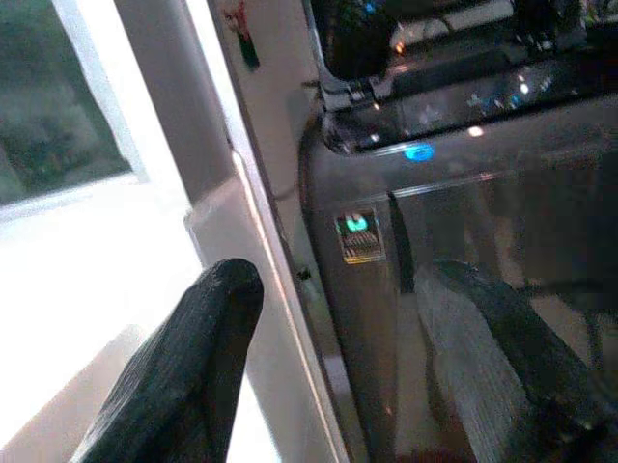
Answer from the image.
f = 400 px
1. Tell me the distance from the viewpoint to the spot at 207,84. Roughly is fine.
I'd say 32cm.
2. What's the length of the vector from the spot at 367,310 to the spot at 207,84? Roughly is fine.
28cm or so.
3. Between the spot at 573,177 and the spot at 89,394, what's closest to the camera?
That would be the spot at 89,394.
